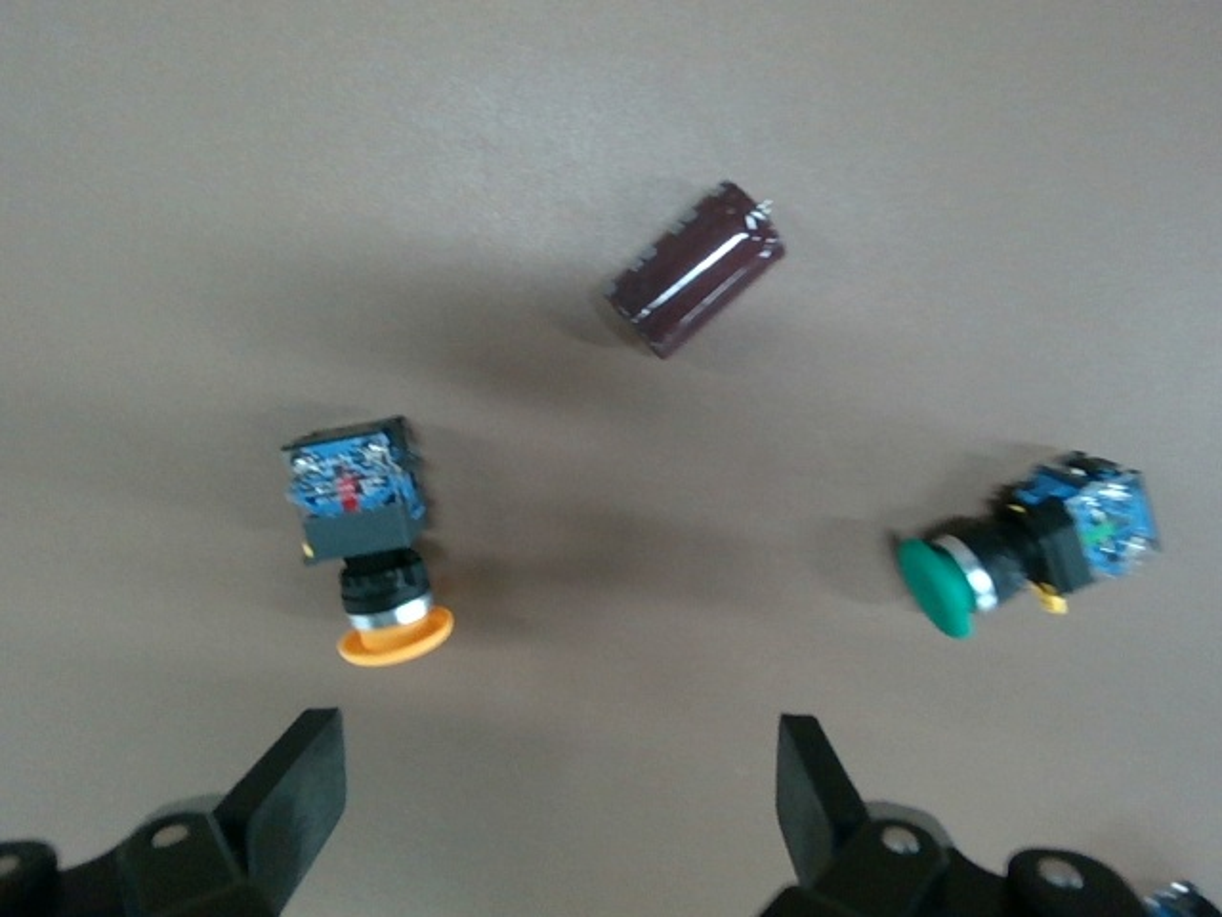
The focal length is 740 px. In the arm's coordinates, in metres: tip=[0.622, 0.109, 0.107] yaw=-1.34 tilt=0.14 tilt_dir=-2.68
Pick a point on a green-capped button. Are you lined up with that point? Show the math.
Green-capped button: at (1012, 556)
Going straight down, the gripper lands at: (573, 549)
Gap right in the image ≈ 0.151 m
Gap up in the image ≈ 0.003 m
Image right, in the arm's axes = (cos(yaw), sin(yaw)) = (cos(-1.34), sin(-1.34)) = (0.229, -0.973)
Image up, in the arm's axes = (-sin(yaw), cos(yaw)) = (0.973, 0.229)
Move = gap right × image right + gap up × image up = 0.151 × (0.229, -0.973) + 0.003 × (0.973, 0.229) = (0.037, -0.146) m
Target = tip + move = (0.622, 0.109) + (0.037, -0.146) = (0.659, -0.037) m
Distance to move = √(0.037² + (-0.146)²) = 0.151 m
Lined up (within 0.02 m)? 0.151 ≥ 0.02, so no
